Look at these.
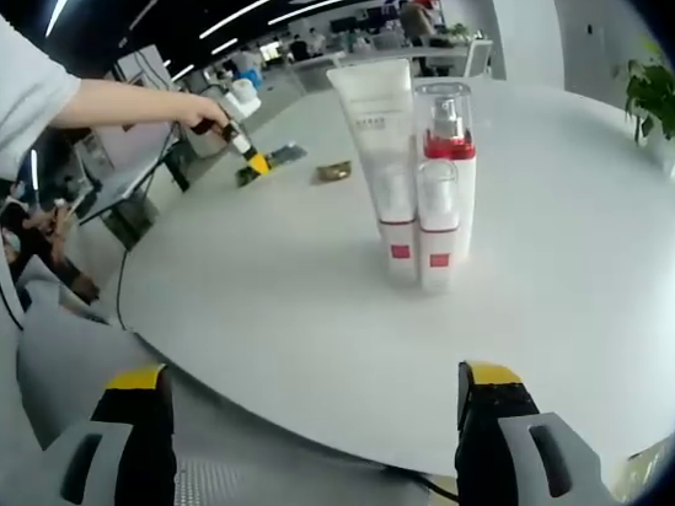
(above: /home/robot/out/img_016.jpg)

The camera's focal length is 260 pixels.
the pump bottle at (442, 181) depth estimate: 15cm
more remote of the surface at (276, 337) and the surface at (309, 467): The surface at (276, 337)
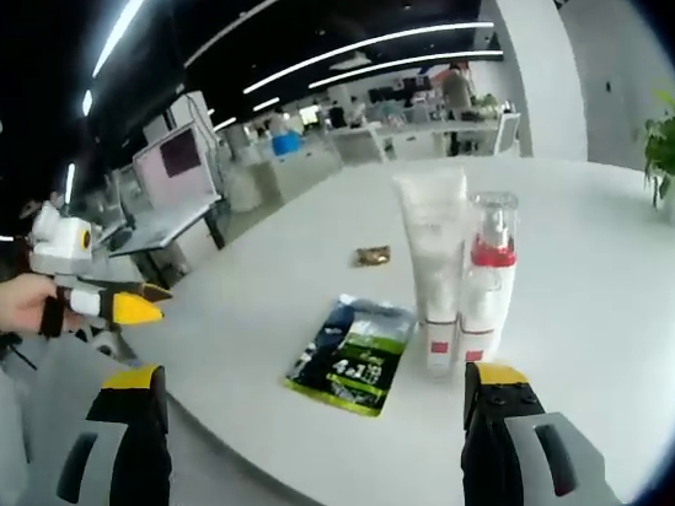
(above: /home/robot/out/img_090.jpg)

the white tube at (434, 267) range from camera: 20cm
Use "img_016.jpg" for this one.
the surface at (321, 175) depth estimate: 43cm
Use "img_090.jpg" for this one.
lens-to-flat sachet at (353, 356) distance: 27cm
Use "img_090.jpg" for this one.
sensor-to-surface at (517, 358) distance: 21cm
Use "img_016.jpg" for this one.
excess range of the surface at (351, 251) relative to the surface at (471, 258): 5cm
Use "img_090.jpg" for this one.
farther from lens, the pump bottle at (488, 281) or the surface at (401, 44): The surface at (401, 44)
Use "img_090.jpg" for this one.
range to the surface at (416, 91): 379cm
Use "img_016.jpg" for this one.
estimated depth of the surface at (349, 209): 35cm
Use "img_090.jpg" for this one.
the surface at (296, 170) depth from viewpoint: 281cm
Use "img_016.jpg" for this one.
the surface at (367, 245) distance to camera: 29cm
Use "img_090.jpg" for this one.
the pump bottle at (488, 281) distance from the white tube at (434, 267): 5cm
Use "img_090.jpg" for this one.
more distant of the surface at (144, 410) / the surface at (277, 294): The surface at (277, 294)
